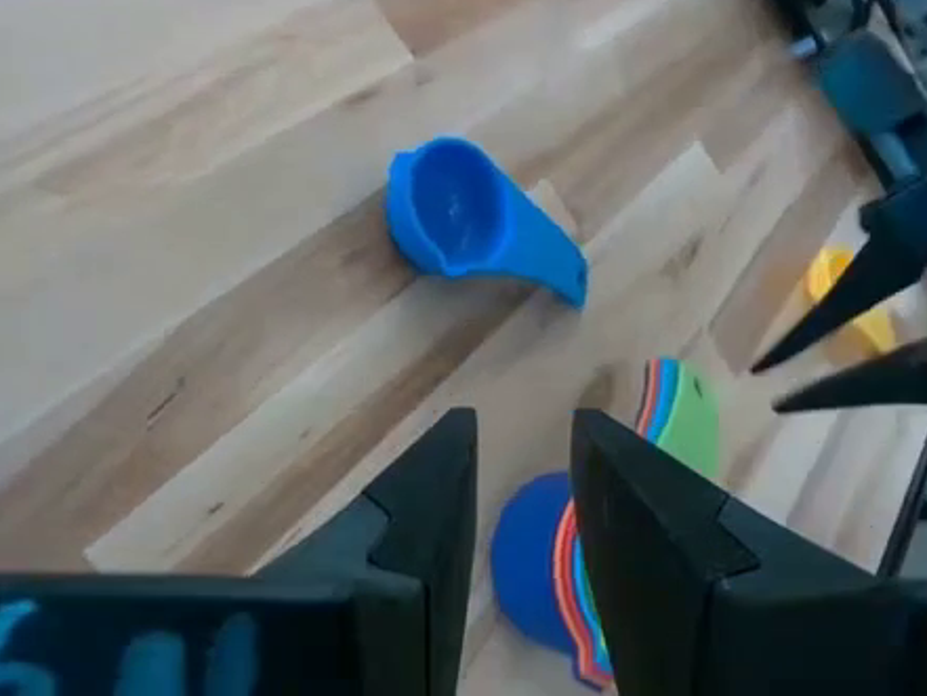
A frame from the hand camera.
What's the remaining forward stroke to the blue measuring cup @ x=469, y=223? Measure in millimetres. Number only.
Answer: 230
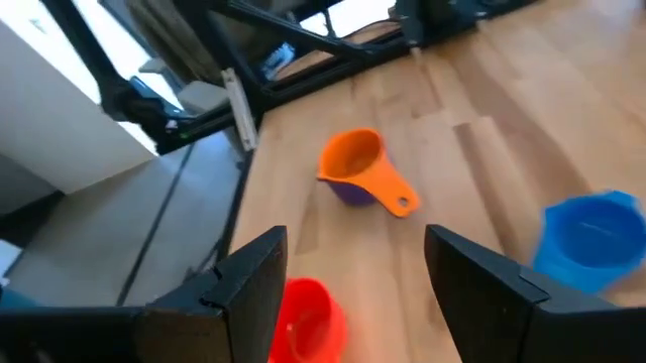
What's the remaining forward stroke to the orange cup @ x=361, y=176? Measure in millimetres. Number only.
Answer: 224
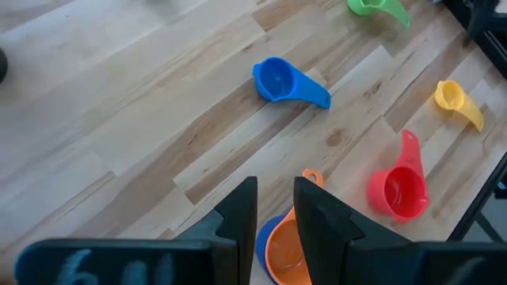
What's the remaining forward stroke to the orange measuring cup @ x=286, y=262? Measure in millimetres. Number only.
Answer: 167
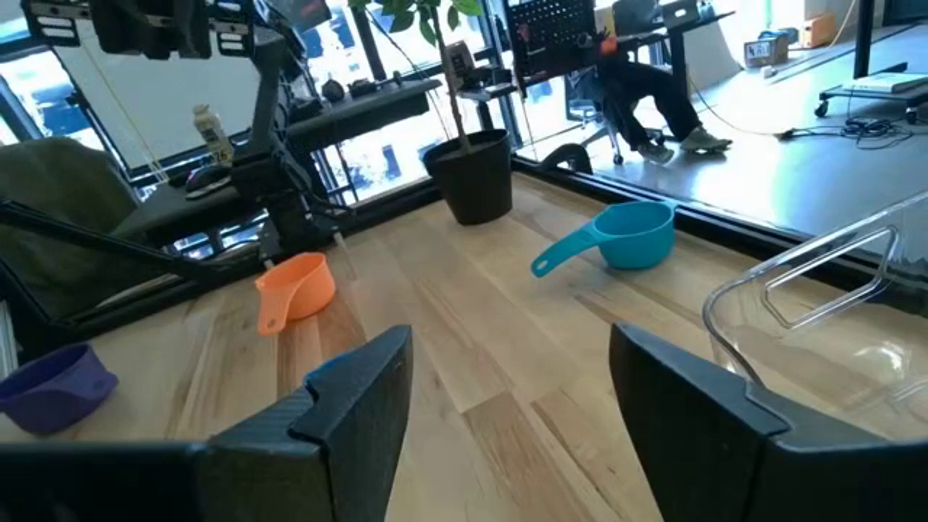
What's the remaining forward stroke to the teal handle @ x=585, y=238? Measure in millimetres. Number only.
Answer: 304
